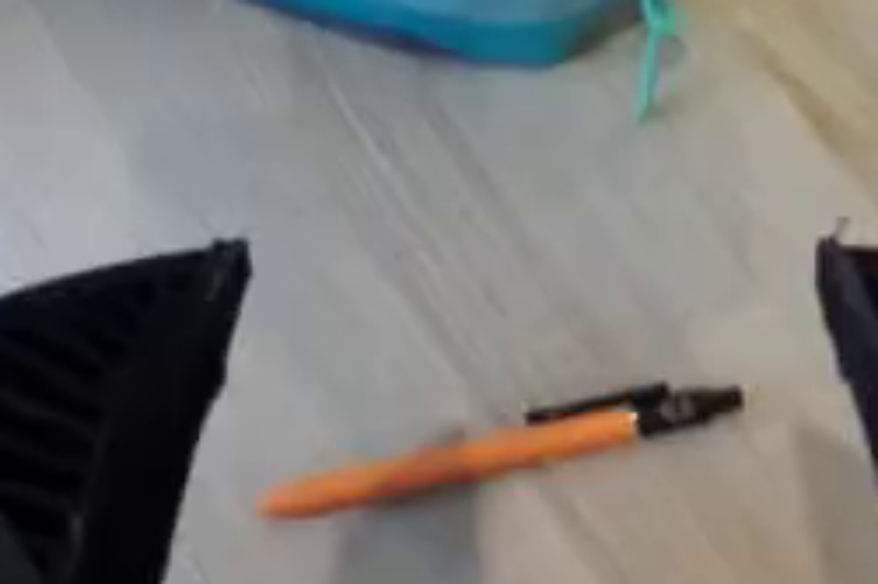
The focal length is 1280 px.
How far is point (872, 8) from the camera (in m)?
0.422
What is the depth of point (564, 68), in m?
0.418
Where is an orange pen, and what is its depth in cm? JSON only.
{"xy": [589, 424], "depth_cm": 37.8}
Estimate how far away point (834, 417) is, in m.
0.385
